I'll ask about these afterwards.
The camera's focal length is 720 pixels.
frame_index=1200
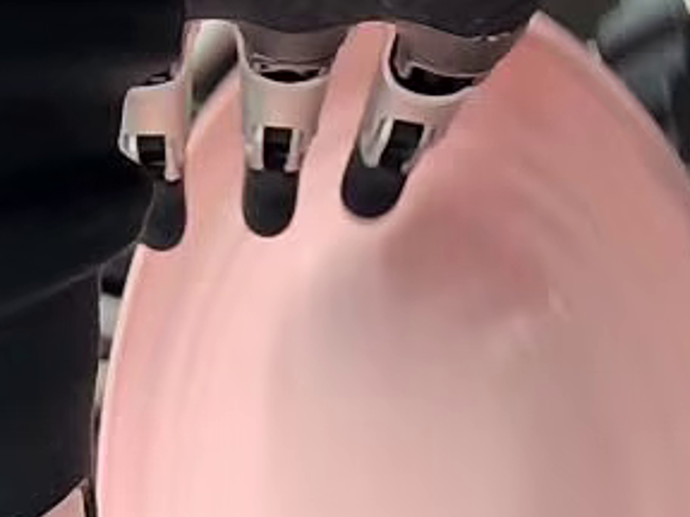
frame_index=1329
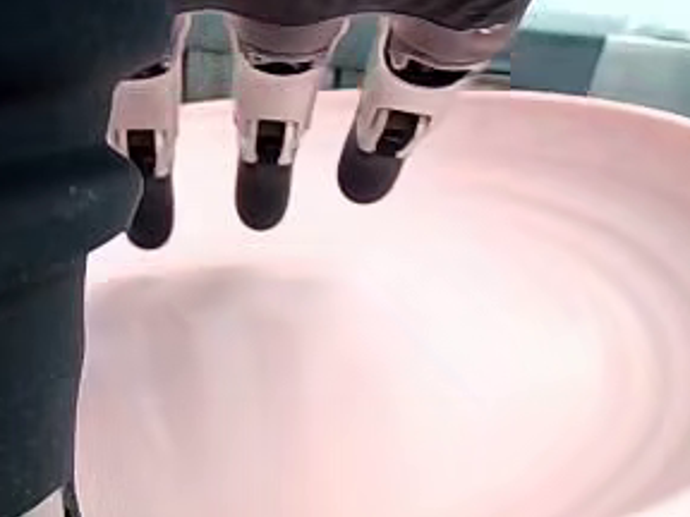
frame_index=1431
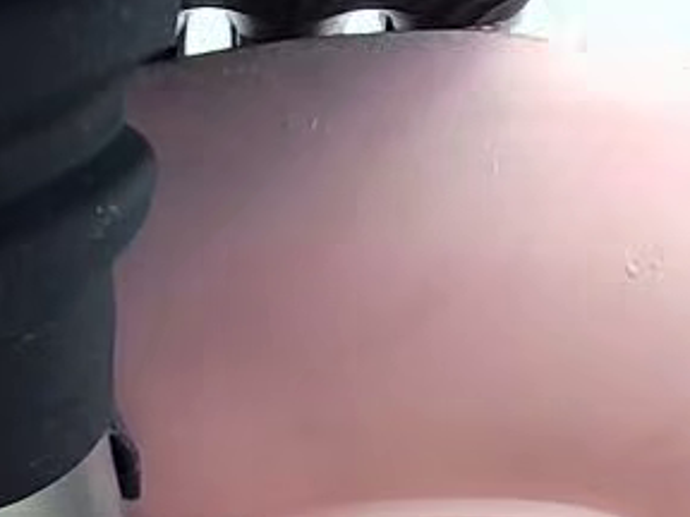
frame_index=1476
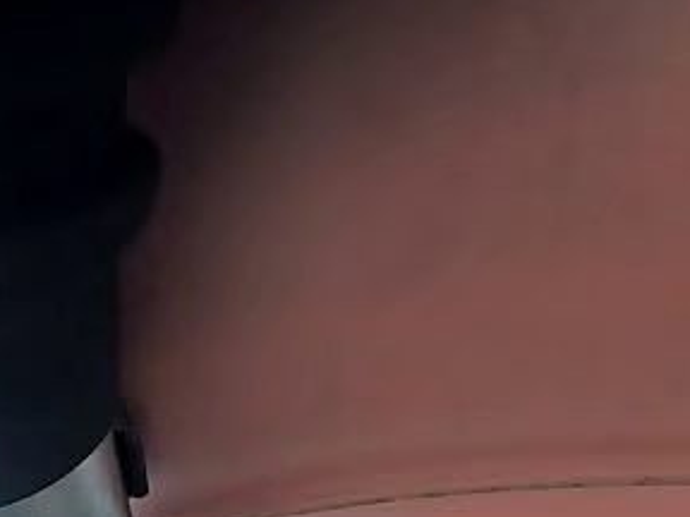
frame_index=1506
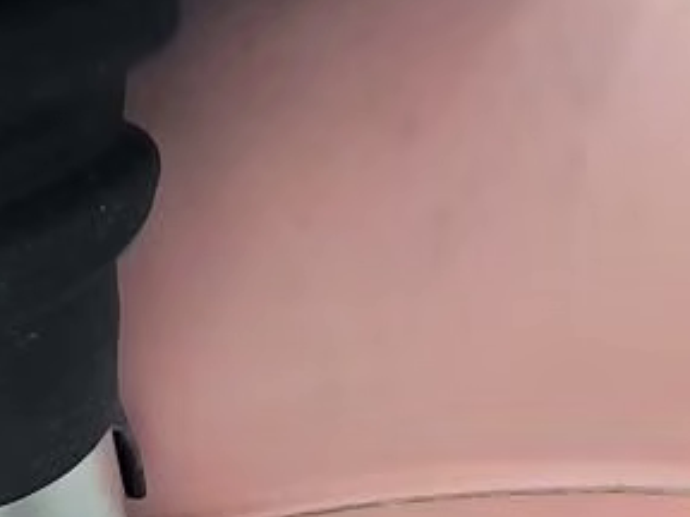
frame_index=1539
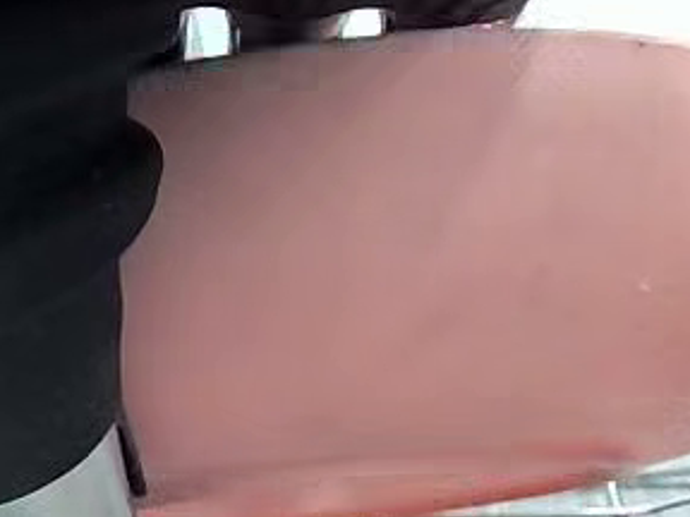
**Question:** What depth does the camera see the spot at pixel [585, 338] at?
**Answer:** 10.6 cm

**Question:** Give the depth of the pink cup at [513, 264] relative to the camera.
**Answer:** 9.6 cm

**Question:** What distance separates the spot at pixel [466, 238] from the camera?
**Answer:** 9.1 cm

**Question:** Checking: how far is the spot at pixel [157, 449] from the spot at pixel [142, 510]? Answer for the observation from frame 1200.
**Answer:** 2.2 cm

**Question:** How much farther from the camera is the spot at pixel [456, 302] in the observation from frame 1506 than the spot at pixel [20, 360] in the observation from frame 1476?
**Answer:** 2.3 cm

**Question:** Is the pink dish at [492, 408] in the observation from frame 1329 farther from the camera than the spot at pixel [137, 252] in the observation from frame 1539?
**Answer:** yes

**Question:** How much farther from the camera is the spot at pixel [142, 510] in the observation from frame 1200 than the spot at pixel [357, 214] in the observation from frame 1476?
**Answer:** 14.5 cm

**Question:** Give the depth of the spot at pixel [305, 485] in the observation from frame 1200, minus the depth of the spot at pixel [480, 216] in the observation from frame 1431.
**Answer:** 10.0 cm

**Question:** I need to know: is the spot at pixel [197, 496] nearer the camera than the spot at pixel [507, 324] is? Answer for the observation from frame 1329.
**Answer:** yes

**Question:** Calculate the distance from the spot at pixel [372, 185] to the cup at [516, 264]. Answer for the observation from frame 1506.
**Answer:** 1.9 cm

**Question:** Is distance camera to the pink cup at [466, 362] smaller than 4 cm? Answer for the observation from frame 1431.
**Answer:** no

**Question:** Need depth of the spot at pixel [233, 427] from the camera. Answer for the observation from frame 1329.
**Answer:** 14.7 cm

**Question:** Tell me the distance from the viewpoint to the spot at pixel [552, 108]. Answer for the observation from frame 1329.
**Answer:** 20.3 cm

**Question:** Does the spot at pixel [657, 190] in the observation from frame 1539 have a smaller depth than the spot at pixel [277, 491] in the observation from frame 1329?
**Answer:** yes

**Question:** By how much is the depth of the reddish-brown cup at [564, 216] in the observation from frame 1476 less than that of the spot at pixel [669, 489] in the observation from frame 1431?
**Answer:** 2.9 cm

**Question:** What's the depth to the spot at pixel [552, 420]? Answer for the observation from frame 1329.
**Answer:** 14.7 cm

